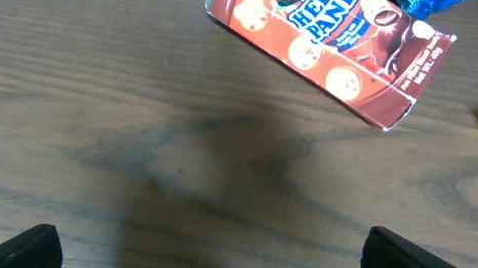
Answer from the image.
1. The Hello Panda box at (342, 35) gets reached by a sideways scan starting at the image centre if the scan goes which way, right or left?
right
2. Laying a cloth over one half of the frame, left or right, which half leaves the part of the Hello Panda box at (342, 35) covered?
right
